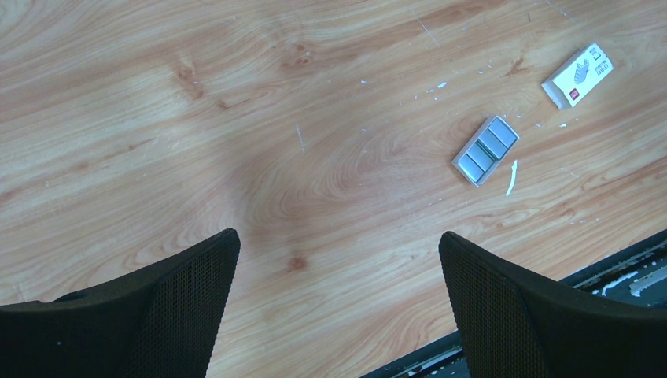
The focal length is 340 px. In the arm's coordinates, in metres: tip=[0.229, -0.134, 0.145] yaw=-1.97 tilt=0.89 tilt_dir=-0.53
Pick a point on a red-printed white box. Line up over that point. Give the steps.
Red-printed white box: at (578, 75)
Spot straight below the gripper: (315, 215)
Error right in the image ~ 0.229 m
Error up in the image ~ 0.125 m
Image right, in the arm's axes = (cos(yaw), sin(yaw)) = (cos(-1.97), sin(-1.97)) = (-0.389, -0.921)
Image up, in the arm's axes = (-sin(yaw), cos(yaw)) = (0.921, -0.389)
Move = error right * image right + error up * image up = 0.229 * (-0.389, -0.921) + 0.125 * (0.921, -0.389) = (0.026, -0.260) m
Target = tip + move = (0.229, -0.134) + (0.026, -0.260) = (0.255, -0.394) m
Length of the move = sqrt(0.026**2 + (-0.260)**2) = 0.261 m
Already lined up (within 0.02 m)? 0.261 >= 0.02, so no
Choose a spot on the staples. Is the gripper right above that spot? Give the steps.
Staples: at (484, 150)
Spot straight below the gripper: (315, 215)
Error right in the image ~ 0.144 m
Error up in the image ~ 0.057 m
Image right, in the arm's axes = (cos(yaw), sin(yaw)) = (cos(-1.97), sin(-1.97)) = (-0.389, -0.921)
Image up, in the arm's axes = (-sin(yaw), cos(yaw)) = (0.921, -0.389)
Move = error right * image right + error up * image up = 0.144 * (-0.389, -0.921) + 0.057 * (0.921, -0.389) = (-0.004, -0.155) m
Target = tip + move = (0.229, -0.134) + (-0.004, -0.155) = (0.225, -0.289) m
Length of the move = sqrt((-0.004)**2 + (-0.155)**2) = 0.155 m
Lined up (within 0.02 m)? 0.155 >= 0.02, so no
